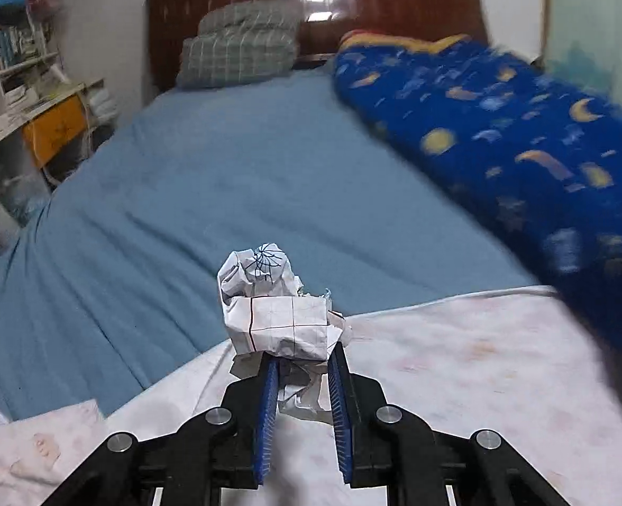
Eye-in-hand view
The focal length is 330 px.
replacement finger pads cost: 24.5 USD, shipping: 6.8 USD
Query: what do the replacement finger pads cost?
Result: 24.5 USD
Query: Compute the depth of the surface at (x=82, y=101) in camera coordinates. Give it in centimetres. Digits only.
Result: 110.2
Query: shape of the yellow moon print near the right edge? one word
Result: crescent
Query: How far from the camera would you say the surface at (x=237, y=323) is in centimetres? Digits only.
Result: 11.1
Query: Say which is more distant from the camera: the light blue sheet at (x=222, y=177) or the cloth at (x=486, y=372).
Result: light blue sheet
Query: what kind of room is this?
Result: It's a bedroom, with a bed filling most of the view.
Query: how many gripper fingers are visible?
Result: two fingers
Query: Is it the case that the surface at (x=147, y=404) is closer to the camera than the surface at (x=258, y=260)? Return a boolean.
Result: false
